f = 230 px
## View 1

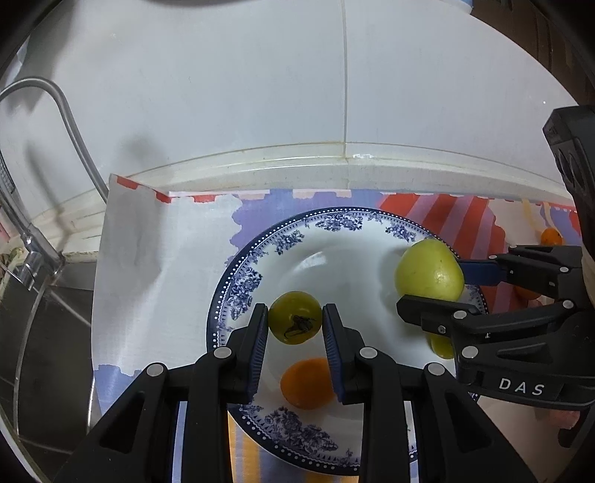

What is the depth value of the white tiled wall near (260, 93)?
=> Somewhere near 0.174 m.
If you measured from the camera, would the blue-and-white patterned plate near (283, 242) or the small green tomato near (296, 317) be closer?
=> Looks like the small green tomato.
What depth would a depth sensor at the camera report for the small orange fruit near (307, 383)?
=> Around 0.107 m.
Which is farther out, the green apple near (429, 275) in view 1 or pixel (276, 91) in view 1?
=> Pixel (276, 91) in view 1 is further away.
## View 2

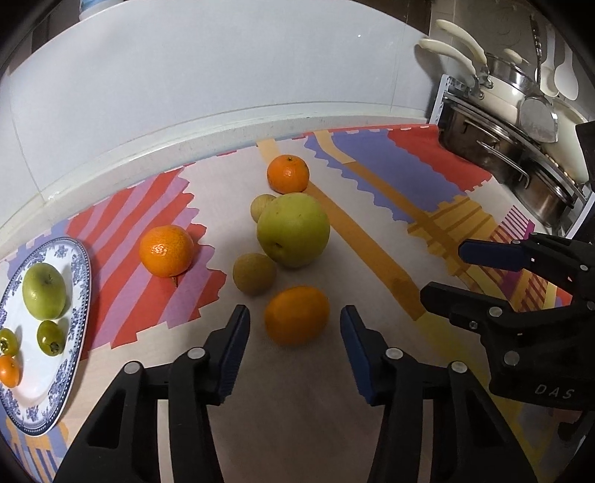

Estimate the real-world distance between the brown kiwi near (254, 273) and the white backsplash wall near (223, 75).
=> The distance is about 0.234 m.
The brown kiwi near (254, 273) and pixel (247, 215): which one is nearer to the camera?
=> The brown kiwi near (254, 273).
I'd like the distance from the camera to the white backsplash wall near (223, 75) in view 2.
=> Roughly 0.196 m from the viewpoint.
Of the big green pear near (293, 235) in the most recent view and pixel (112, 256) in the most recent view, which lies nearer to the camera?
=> The big green pear near (293, 235) in the most recent view is in front.
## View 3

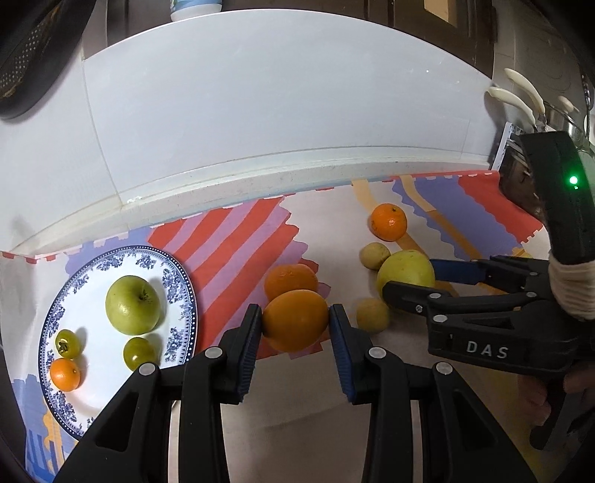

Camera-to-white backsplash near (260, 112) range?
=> That's 0.217 m.
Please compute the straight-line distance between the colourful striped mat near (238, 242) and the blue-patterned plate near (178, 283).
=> roughly 0.077 m
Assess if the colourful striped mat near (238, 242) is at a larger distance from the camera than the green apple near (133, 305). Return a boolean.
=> true
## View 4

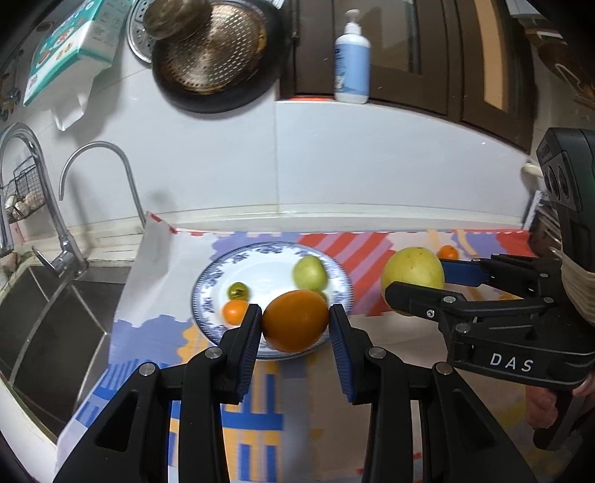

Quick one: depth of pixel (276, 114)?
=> I'd estimate 0.312 m.
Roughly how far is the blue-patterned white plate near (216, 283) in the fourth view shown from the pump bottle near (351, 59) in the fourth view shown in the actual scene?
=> Around 0.412 m.
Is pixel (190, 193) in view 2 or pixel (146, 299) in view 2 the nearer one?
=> Pixel (146, 299) in view 2 is closer.
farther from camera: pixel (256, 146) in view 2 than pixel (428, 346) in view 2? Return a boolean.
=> true
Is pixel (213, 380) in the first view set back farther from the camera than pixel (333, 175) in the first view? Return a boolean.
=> false
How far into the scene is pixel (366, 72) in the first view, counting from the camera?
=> It's roughly 0.154 m from the lens.
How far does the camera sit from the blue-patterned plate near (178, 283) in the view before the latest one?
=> Depth: 0.184 m.
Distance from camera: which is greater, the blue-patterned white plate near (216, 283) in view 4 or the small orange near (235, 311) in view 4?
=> The blue-patterned white plate, I'd say.
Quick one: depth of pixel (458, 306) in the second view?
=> About 0.089 m from the camera.
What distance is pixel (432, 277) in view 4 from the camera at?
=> Its depth is about 0.133 m.
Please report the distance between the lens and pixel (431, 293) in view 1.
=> Close to 0.120 m.
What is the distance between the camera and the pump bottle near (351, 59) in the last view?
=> Depth: 0.261 m.
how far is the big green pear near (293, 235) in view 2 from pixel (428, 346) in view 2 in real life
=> It comes to 0.118 m.
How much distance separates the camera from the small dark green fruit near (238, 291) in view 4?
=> 0.279 m from the camera.
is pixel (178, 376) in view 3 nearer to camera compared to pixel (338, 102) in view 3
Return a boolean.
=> true
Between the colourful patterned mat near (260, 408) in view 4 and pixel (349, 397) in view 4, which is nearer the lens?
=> Pixel (349, 397) in view 4, by the look of it.
